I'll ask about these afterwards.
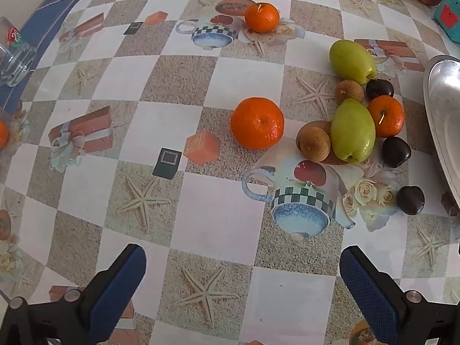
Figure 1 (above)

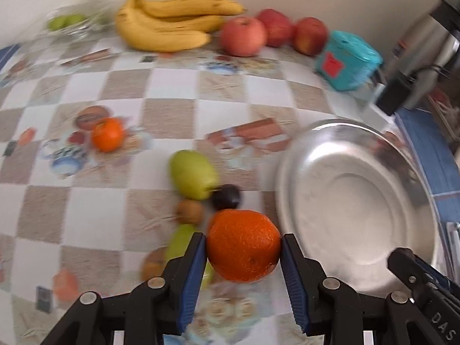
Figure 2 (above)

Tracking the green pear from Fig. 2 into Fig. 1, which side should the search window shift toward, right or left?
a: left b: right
b
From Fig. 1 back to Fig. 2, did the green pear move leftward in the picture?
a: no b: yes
b
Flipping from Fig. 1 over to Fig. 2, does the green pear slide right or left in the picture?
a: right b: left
b
